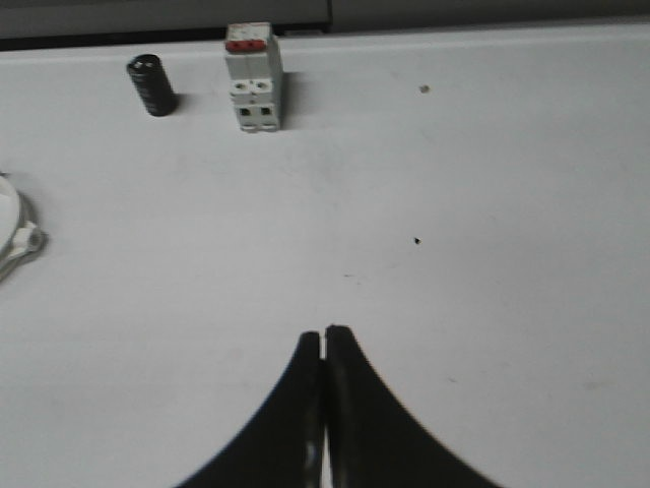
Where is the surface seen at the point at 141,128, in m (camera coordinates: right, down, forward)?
(-0.163, -0.093, 0.454)

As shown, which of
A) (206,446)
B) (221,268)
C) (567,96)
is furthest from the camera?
(567,96)

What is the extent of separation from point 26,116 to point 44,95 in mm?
31

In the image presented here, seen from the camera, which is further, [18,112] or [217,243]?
[18,112]

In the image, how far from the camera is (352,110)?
0.45 m

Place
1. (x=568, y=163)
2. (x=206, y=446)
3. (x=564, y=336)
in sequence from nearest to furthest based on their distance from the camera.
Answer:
(x=206, y=446), (x=564, y=336), (x=568, y=163)

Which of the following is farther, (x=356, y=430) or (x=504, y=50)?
(x=504, y=50)

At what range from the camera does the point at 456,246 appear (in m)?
0.36

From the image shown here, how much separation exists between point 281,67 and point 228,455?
44.1 cm

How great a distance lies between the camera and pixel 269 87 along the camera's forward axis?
1.340ft

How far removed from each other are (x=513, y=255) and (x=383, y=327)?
0.352 ft

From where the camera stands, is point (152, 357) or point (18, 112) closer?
point (152, 357)

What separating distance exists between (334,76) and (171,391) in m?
0.32

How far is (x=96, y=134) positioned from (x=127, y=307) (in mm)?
188

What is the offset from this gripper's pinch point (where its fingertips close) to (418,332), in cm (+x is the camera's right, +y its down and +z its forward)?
(5.9, 3.3, 20.5)

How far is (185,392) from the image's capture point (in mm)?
310

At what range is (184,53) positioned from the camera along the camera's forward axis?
514 mm

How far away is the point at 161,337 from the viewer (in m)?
0.33

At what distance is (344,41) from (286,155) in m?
0.16

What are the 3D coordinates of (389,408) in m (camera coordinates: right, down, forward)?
(0.011, 0.028, 0.080)

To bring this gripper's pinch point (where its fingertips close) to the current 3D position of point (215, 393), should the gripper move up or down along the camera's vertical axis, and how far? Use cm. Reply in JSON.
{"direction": "down", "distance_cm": 6.7}

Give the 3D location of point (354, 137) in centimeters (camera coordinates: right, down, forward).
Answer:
(2.9, -8.1, 42.9)

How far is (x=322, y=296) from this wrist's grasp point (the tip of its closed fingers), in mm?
226

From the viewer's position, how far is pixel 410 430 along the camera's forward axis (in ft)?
0.24

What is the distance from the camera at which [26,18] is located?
52.1 centimetres

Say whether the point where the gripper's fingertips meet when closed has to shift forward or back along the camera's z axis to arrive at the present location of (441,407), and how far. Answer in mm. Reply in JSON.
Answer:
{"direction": "forward", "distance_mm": 178}

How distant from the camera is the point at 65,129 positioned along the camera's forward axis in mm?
460
